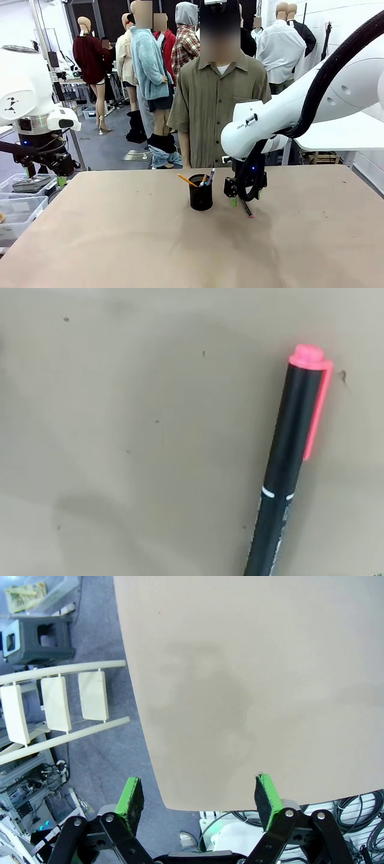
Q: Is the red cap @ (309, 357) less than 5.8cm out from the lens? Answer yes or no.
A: no
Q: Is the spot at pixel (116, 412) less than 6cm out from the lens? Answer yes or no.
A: no
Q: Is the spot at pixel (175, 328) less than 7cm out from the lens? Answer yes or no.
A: no
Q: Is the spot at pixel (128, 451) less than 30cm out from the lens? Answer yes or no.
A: yes
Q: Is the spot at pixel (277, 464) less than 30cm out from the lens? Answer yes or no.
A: yes
